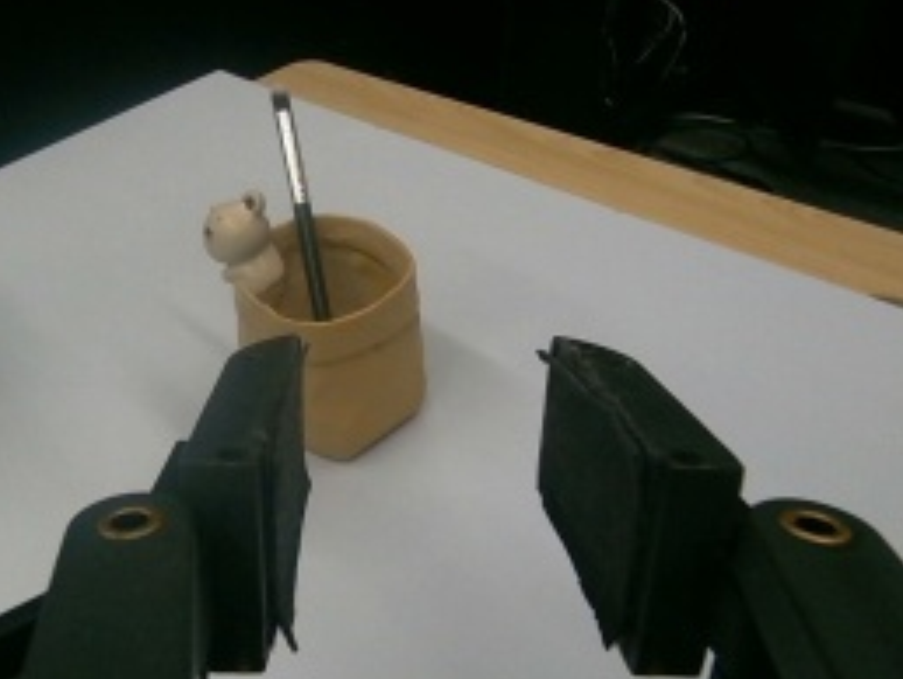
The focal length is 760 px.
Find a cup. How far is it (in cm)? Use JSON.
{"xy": [362, 344], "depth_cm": 28.5}
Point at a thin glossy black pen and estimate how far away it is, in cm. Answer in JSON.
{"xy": [313, 264], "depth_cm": 31.6}
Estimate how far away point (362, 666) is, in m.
0.26
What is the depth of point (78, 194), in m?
0.54
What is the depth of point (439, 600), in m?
0.27
